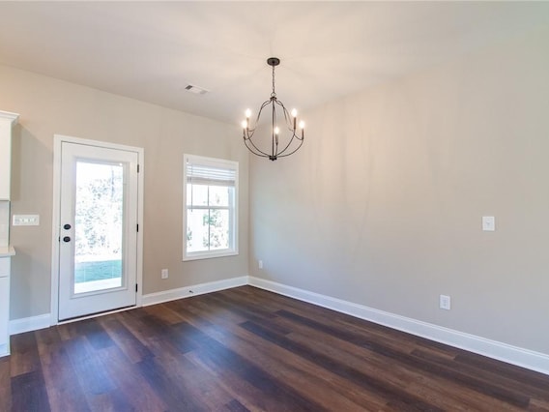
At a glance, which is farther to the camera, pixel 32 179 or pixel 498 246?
pixel 32 179

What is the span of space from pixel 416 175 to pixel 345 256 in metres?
1.32

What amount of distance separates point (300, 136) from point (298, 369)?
3.08 meters

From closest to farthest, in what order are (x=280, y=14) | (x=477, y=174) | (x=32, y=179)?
(x=280, y=14)
(x=477, y=174)
(x=32, y=179)

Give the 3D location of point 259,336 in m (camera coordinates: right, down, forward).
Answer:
(-0.16, 1.37, 3.11)

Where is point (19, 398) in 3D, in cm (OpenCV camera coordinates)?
(-177, 134, 207)

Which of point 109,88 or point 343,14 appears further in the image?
point 109,88

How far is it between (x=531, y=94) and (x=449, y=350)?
2.39 m

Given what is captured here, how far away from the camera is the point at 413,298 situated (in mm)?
3188

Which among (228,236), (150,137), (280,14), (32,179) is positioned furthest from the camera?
(228,236)

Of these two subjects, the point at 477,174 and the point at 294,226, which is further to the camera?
the point at 294,226

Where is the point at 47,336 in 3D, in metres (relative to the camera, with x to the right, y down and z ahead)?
(-2.37, 1.36, 3.11)

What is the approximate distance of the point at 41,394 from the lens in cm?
213

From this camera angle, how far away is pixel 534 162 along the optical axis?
2455mm

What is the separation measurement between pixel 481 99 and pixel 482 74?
0.74 ft

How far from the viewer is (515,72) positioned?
257 cm

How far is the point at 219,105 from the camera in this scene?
423 cm

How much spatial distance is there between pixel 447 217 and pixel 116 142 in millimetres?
4021

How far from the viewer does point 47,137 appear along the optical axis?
3.39 meters

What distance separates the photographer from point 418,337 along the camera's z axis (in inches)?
121

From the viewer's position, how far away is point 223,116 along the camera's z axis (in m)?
4.67

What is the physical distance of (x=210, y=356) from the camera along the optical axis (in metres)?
2.69

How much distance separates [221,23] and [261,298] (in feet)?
11.5
